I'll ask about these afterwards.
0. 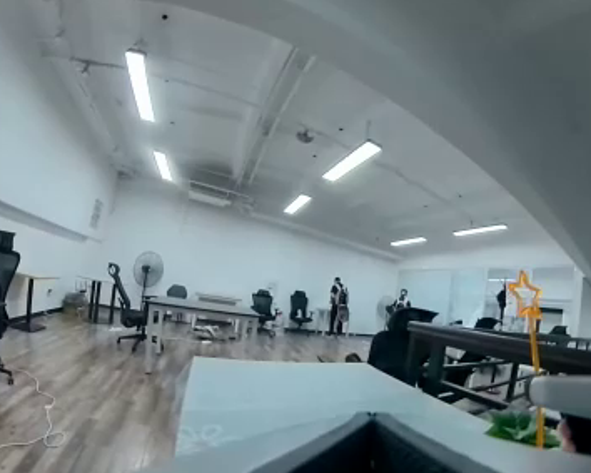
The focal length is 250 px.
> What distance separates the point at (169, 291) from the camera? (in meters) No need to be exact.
approximately 5.4 metres
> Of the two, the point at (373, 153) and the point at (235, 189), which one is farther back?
the point at (235, 189)
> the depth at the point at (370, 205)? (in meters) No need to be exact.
approximately 6.2 metres
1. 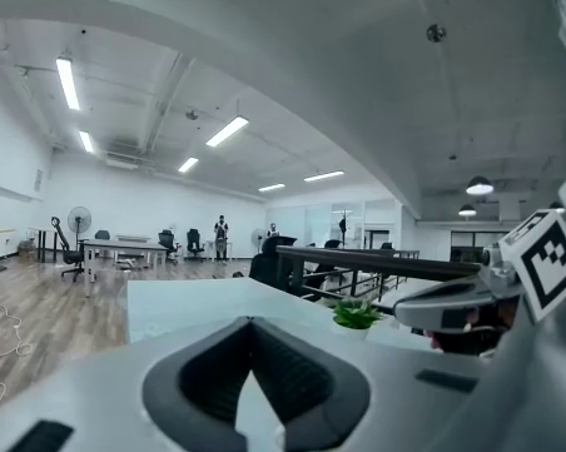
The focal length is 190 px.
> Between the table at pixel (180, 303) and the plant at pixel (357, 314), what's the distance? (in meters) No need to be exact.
approximately 0.6 metres
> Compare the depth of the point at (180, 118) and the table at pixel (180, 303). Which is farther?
the point at (180, 118)
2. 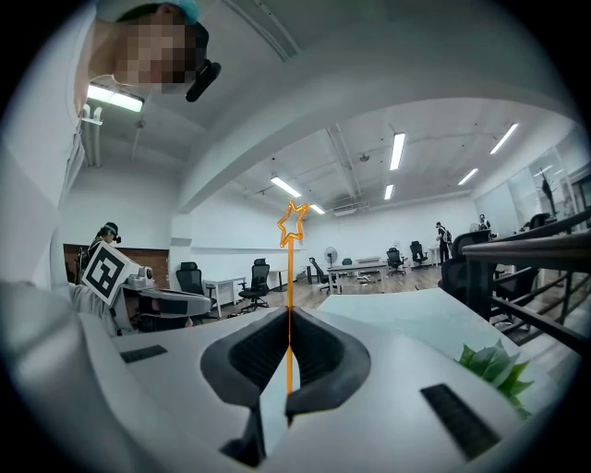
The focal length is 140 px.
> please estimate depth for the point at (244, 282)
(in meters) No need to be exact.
approximately 3.3 metres
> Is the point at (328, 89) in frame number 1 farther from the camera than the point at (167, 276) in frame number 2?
no
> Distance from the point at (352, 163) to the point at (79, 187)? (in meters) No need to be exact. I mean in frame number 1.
approximately 8.3 metres
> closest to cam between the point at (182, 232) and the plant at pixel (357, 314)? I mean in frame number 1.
the plant at pixel (357, 314)
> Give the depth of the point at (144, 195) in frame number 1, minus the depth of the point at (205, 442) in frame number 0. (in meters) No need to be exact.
4.4 metres
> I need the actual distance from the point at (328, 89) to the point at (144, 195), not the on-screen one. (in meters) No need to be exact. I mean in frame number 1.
approximately 5.7 metres
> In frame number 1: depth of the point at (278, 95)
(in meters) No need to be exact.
approximately 1.3 metres
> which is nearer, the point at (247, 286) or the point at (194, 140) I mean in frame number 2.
the point at (194, 140)
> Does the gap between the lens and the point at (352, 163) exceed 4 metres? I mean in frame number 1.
yes
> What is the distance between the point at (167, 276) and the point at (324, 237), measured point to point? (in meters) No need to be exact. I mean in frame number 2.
approximately 5.8 metres
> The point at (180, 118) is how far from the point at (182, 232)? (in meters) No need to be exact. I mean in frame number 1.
approximately 3.6 metres
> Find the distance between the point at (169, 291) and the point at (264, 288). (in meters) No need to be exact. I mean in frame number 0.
approximately 2.1 metres
